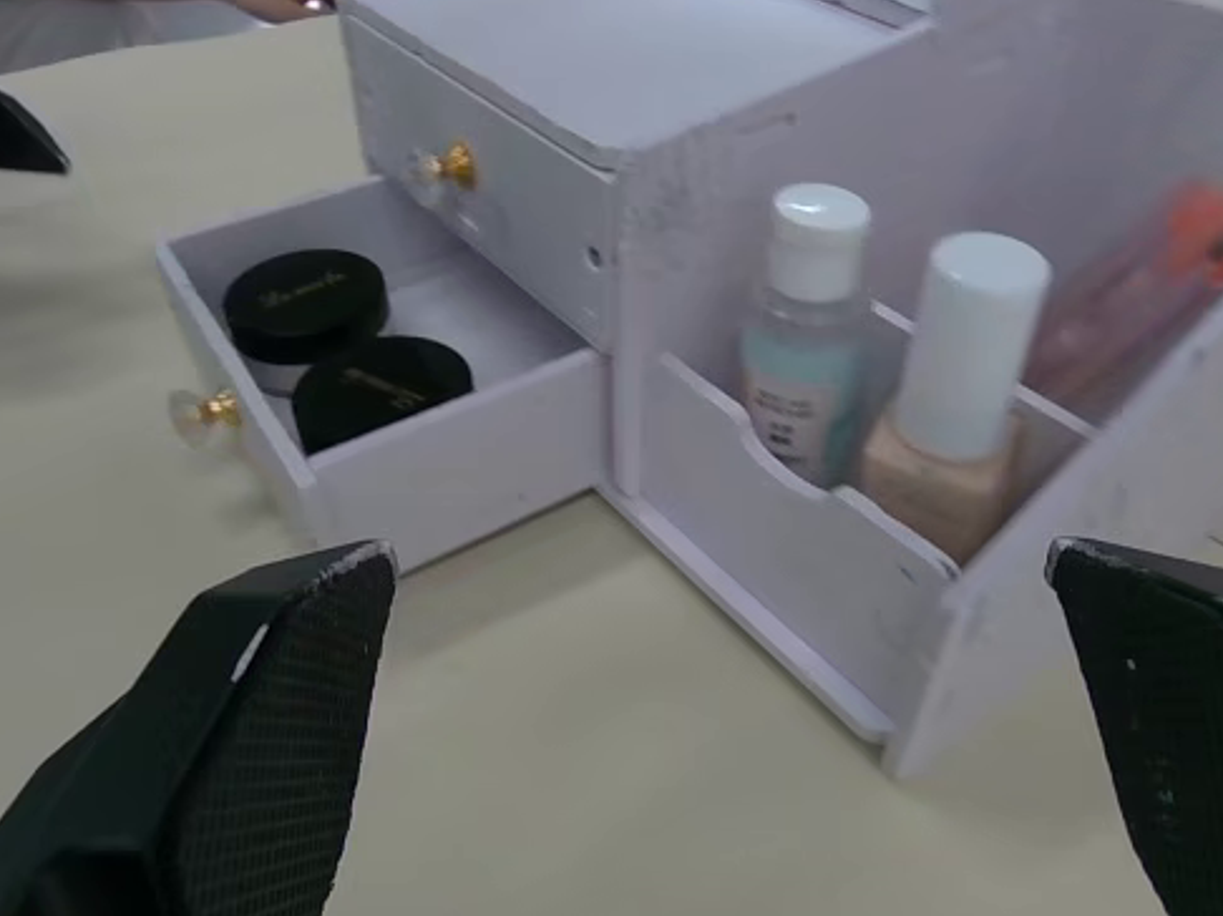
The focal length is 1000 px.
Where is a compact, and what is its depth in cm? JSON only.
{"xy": [383, 381], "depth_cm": 28.9}
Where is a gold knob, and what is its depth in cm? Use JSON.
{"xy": [195, 413], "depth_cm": 31.2}
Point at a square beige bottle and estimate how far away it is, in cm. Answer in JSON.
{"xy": [944, 449], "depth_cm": 21.9}
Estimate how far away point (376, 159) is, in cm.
34.5
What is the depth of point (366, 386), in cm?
28.7
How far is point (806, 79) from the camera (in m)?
0.249
